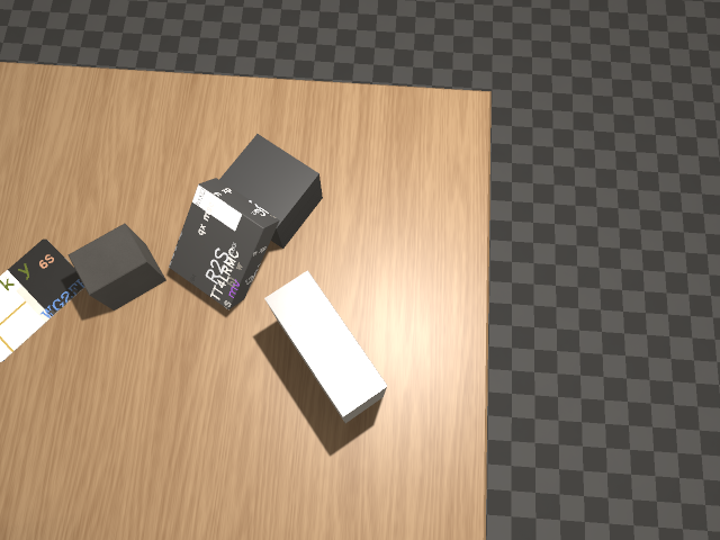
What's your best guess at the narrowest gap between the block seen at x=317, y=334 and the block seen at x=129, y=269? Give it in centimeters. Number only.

9

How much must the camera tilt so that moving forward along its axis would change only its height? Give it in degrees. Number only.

17

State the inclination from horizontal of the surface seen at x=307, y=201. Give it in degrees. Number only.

90

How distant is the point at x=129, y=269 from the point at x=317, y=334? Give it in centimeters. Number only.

14

